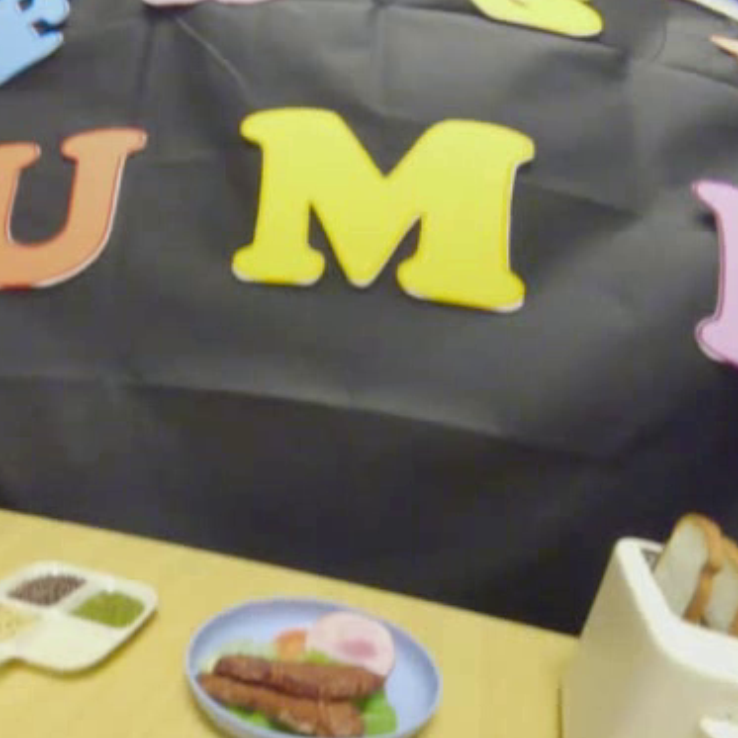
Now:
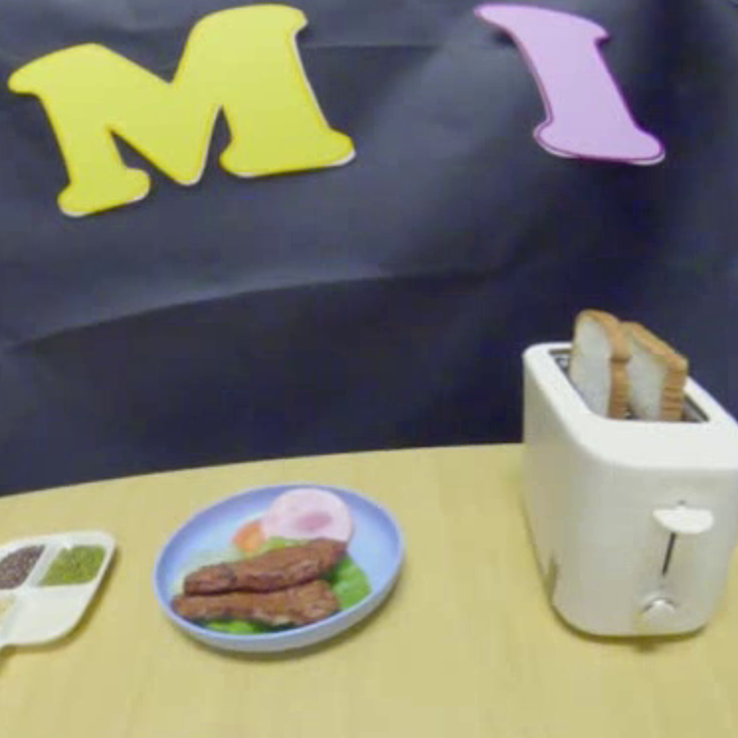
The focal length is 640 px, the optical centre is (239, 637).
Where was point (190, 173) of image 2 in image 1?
[364, 273]
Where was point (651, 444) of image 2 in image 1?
[717, 654]
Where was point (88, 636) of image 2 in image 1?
[100, 678]
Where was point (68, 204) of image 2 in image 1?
[240, 264]
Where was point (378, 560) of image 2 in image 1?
[410, 704]
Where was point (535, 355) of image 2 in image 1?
[627, 547]
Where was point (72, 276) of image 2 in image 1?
[214, 335]
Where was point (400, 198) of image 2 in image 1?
[546, 361]
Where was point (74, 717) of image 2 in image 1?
out of view
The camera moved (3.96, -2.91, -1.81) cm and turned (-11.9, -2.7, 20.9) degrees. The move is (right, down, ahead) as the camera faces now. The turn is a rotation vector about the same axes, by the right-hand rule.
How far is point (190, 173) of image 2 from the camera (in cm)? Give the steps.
Same point in image 1: (364, 273)
Lens distortion: too large to triangulate
Depth ≈ 50.3 cm
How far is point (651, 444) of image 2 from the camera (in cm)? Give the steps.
Same point in image 1: (717, 654)
Lens distortion: too large to triangulate
Depth ≈ 29.3 cm
